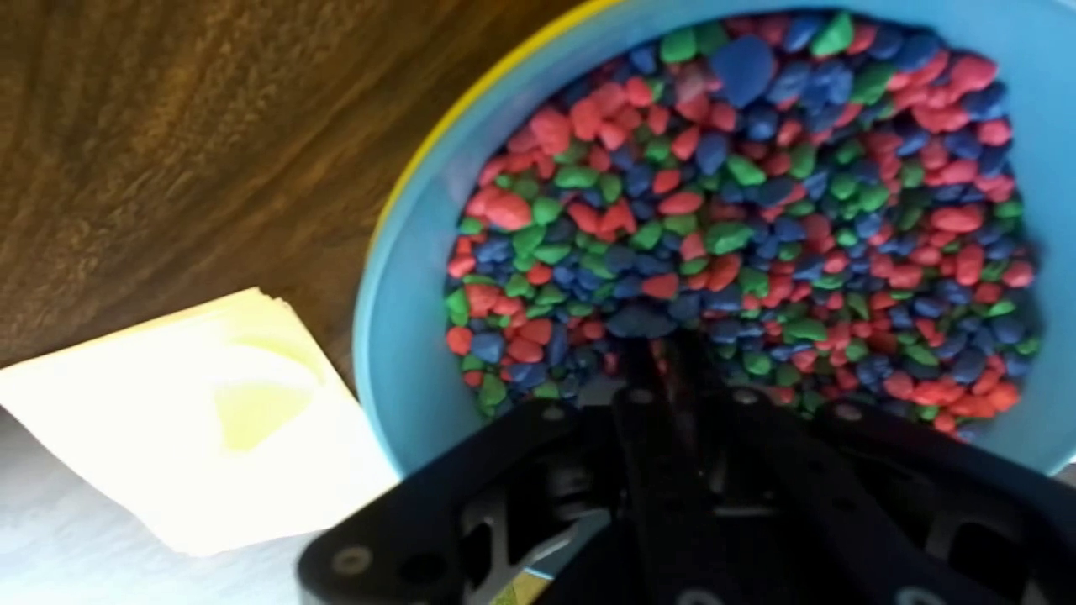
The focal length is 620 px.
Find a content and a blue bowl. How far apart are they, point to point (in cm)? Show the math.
Content: at (740, 228), depth ≈ 13.9 cm
Blue bowl: at (413, 335), depth ≈ 14.5 cm
Gap across the image ≈ 7.9 cm
Depth gap = 14.5 − 13.9 = 0.6 cm
Distance = √(gap across the image² + depth gap²) = √(7.9² + 0.6²) = 7.9 cm
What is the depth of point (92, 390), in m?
0.230
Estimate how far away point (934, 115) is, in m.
0.130
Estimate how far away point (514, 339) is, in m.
0.165
